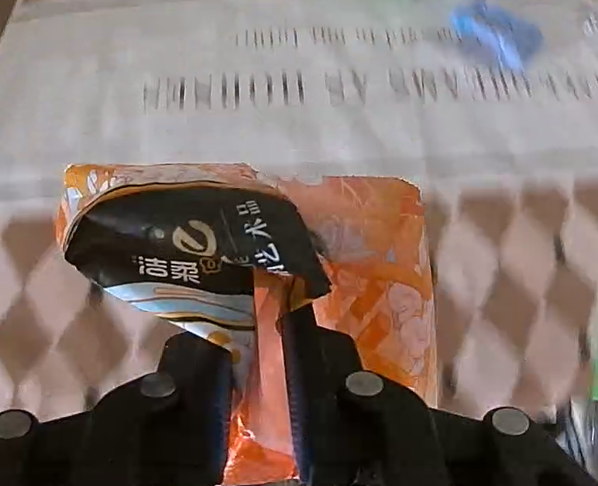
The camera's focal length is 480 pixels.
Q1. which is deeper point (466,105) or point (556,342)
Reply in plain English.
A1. Point (466,105), I'd say.

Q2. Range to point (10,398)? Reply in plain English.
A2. 27.6 centimeters or so.

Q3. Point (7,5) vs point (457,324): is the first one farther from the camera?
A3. yes

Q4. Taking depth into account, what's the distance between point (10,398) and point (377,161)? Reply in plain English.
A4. Somewhere around 32.9 centimeters.

